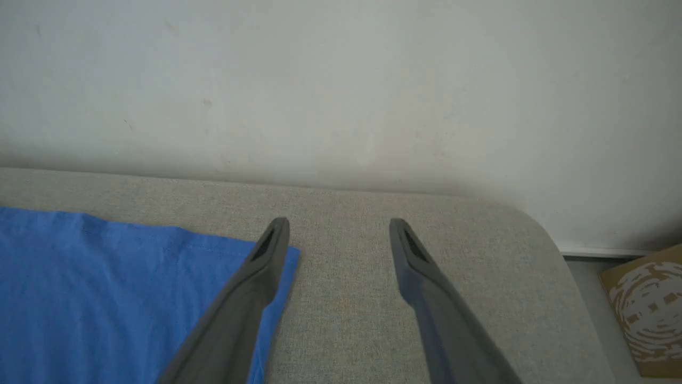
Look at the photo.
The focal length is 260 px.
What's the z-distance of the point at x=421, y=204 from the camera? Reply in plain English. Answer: From the lens, the point at x=421, y=204 is about 318 millimeters away.
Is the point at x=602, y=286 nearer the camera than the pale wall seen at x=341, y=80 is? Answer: No.
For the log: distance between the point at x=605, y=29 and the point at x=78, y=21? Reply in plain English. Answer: The distance from the point at x=605, y=29 to the point at x=78, y=21 is 484 millimeters.
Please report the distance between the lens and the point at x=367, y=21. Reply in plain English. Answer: The z-distance from the camera to the point at x=367, y=21 is 227 millimeters.
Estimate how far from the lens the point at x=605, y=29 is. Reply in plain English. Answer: Measured from the camera, the point at x=605, y=29 is 215 millimeters away.
